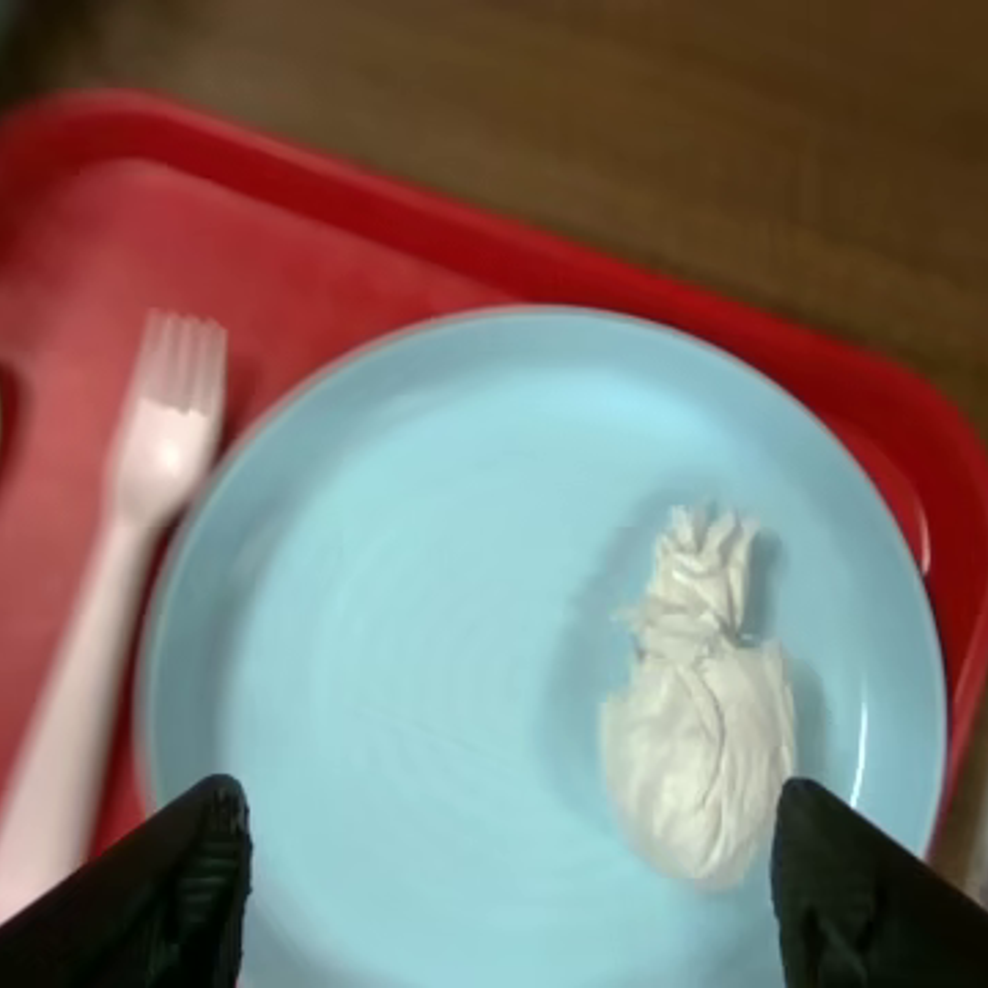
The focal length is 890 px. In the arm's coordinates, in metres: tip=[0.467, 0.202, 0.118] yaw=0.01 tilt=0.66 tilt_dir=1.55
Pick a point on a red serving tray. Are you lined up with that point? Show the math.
Red serving tray: pixel (119, 209)
Where the gripper would land if lowered vertically: (501, 750)
Gap right in the picture ≈ -0.112 m
Gap up in the picture ≈ 0.148 m
Picture right, in the arm's axes = (cos(yaw), sin(yaw)) = (cos(0.01), sin(0.01)) = (1.000, 0.010)
Picture up, in the arm's axes = (-sin(yaw), cos(yaw)) = (-0.010, 1.000)
Move = gap right · picture right + gap up · picture up = -0.112 · (1.000, 0.010) + 0.148 · (-0.010, 1.000) = (-0.113, 0.147) m
Goal = tip + move = (0.467, 0.202) + (-0.113, 0.147) = (0.354, 0.349) m
Length of the move = √((-0.113)² + 0.147²) = 0.185 m
Lined up (within 0.02 m)? 0.185 ≥ 0.02, so no
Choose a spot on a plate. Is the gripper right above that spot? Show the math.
Plate: pixel (388, 654)
Where the gripper would land if lowered vertically: (501, 750)
Gap right in the picture ≈ -0.029 m
Gap up in the picture ≈ 0.023 m
Picture right, in the arm's axes = (cos(yaw), sin(yaw)) = (cos(0.01), sin(0.01)) = (1.000, 0.010)
Picture up, in the arm's axes = (-sin(yaw), cos(yaw)) = (-0.010, 1.000)
Move = gap right · picture right + gap up · picture up = -0.029 · (1.000, 0.010) + 0.023 · (-0.010, 1.000) = (-0.029, 0.023) m
Goal = tip + move = (0.467, 0.202) + (-0.029, 0.023) = (0.438, 0.225) m
Length of the move = √((-0.029)² + 0.023²) = 0.037 m
Lined up (within 0.02 m)? 0.037 ≥ 0.02, so no
